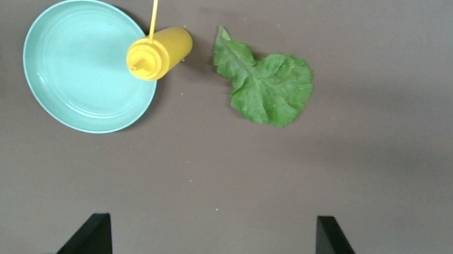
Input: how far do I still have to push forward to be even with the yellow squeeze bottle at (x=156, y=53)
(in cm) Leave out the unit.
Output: 21.5
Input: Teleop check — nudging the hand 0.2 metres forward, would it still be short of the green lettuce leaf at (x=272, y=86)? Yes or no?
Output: yes
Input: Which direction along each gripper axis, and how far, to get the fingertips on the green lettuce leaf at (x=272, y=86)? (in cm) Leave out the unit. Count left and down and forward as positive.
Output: -6.2, -3.4, 35.5
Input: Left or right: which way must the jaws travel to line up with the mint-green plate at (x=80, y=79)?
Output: left
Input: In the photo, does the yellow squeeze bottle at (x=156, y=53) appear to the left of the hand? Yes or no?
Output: yes
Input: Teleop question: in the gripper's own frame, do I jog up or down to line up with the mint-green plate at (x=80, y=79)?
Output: up
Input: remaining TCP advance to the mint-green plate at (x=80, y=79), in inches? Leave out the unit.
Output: 14.8
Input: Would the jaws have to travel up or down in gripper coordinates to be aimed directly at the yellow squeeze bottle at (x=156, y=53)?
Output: up
